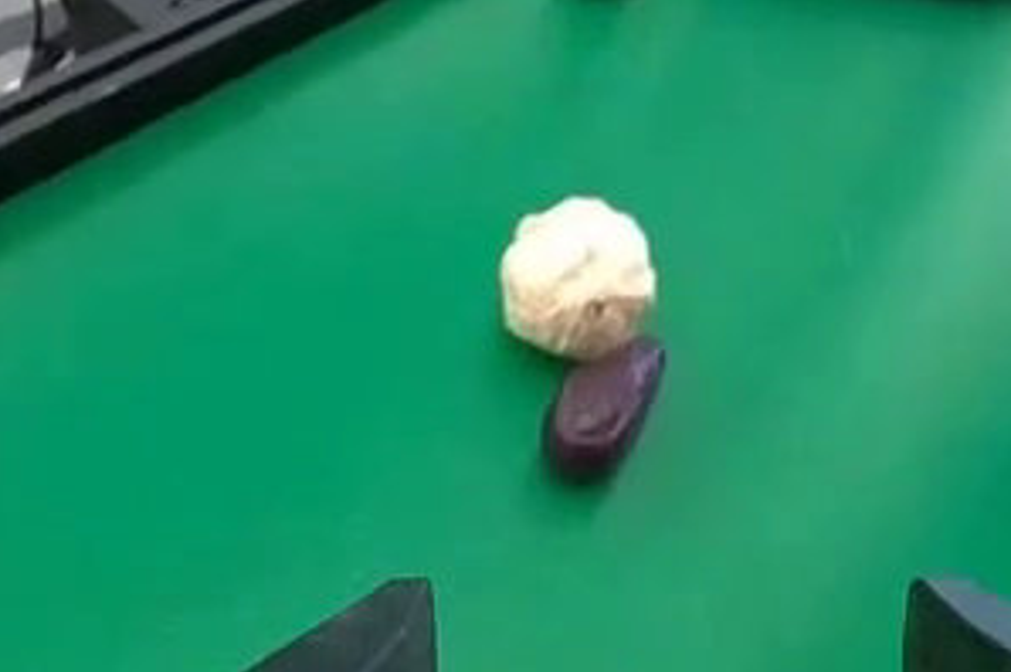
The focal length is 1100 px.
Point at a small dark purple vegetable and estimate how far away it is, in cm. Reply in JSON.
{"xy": [605, 398], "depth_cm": 30.2}
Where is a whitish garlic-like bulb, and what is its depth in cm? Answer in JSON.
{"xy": [581, 280], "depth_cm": 31.1}
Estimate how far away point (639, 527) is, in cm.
30.2
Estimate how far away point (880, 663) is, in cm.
29.1
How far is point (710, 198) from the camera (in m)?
0.399
